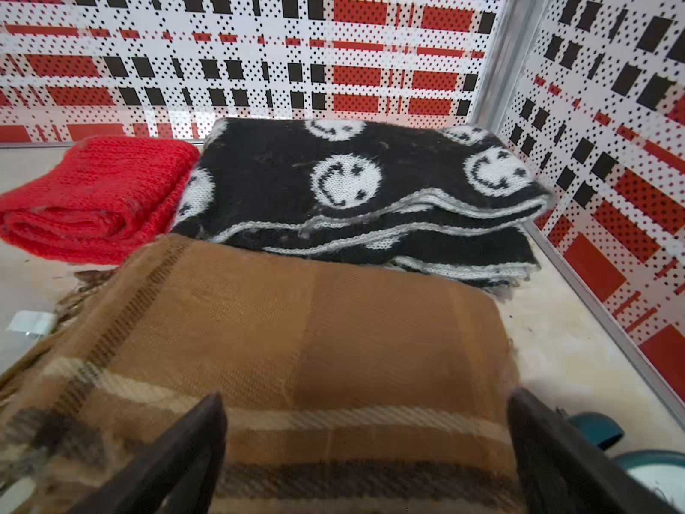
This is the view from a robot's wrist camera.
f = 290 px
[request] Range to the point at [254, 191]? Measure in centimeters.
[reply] 24.0 cm
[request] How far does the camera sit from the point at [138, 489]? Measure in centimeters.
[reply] 6.5 cm
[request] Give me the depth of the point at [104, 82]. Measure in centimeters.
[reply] 38.8 cm
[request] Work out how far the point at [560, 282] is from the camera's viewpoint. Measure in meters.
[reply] 0.256 m
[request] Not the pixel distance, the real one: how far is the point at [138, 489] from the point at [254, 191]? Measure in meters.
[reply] 0.201 m
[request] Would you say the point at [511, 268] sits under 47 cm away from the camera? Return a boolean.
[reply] true
